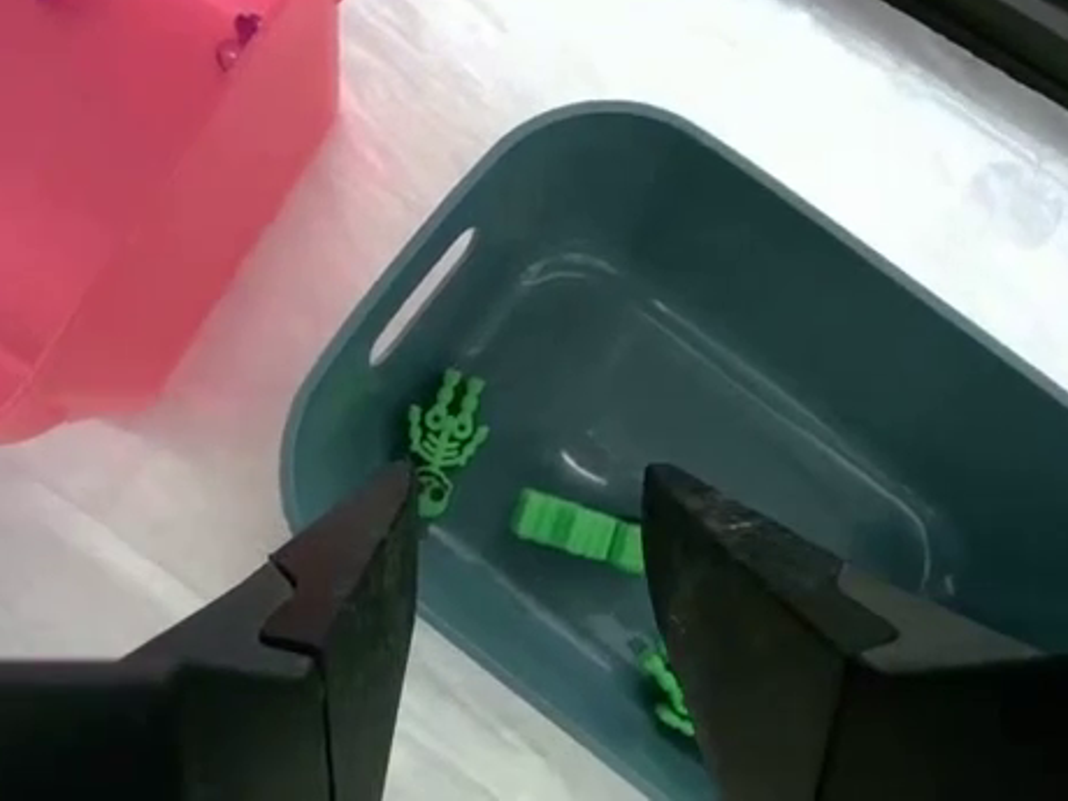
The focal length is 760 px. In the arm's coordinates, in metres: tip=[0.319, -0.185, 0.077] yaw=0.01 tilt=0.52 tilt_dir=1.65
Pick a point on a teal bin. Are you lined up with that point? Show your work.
Teal bin: pixel (1038, 463)
Going straight down, the gripper lands at: (534, 504)
Error right in the image ≈ 0.095 m
Error up in the image ≈ 0.009 m
Image right, in the arm's axes = (cos(yaw), sin(yaw)) = (cos(0.01), sin(0.01)) = (1.000, 0.010)
Image up, in the arm's axes = (-sin(yaw), cos(yaw)) = (-0.010, 1.000)
Move = error right × image right + error up × image up = 0.095 × (1.000, 0.010) + 0.009 × (-0.010, 1.000) = (0.095, 0.010) m
New position = tip + move = (0.319, -0.185) + (0.095, 0.010) = (0.414, -0.175) m
Distance to move = √(0.095² + 0.010²) = 0.096 m
Lined up (within 0.02 m)? 0.096 ≥ 0.02, so no
